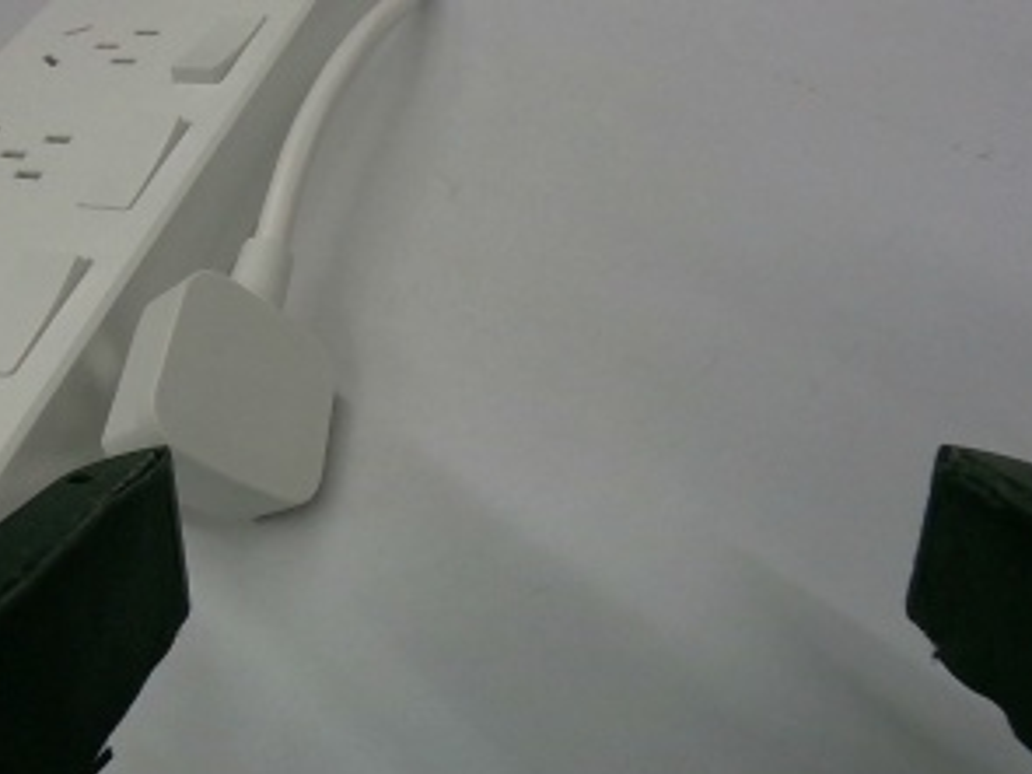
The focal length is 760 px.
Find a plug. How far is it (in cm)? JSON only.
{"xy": [225, 390], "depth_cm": 12.7}
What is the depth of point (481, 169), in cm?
18.9
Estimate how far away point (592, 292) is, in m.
0.162
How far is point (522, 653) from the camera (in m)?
0.123
